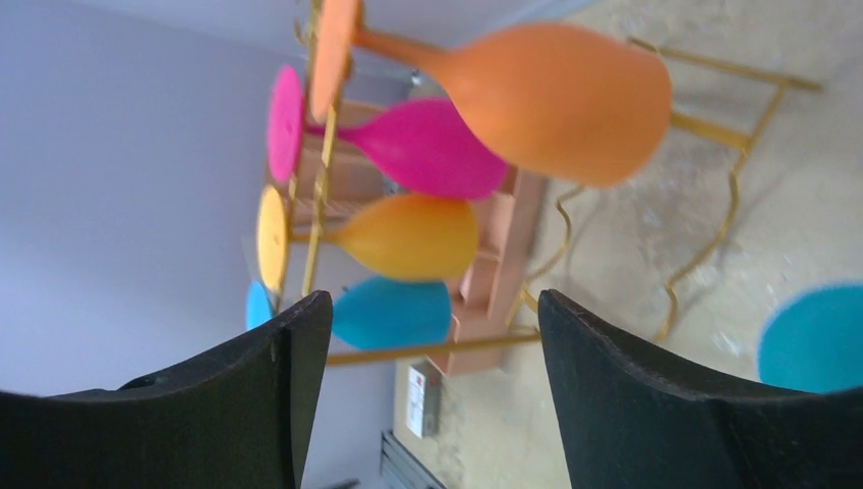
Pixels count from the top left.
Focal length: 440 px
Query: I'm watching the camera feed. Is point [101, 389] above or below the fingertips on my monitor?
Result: below
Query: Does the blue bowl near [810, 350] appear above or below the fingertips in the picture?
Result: below
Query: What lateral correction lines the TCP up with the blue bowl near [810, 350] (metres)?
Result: 0.159 meters to the right
